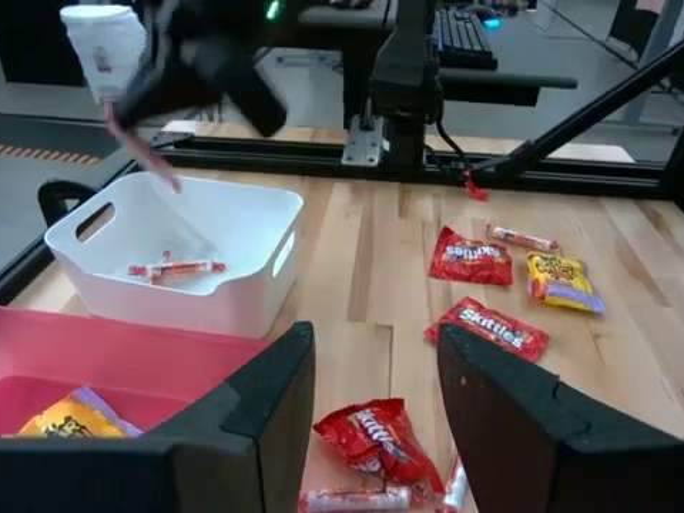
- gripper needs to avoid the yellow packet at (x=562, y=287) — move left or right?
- left
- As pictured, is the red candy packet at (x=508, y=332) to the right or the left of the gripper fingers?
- right
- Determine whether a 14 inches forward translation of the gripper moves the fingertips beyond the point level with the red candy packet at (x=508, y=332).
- yes
